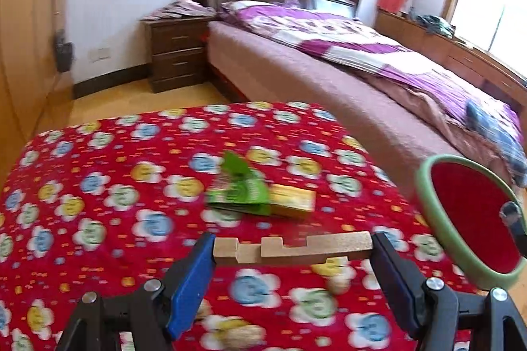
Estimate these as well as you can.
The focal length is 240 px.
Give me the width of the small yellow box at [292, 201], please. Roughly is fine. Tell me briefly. Best guess: 31mm.
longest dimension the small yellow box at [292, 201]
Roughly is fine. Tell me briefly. I'd put the small yellow box at [292, 201] at 46mm.
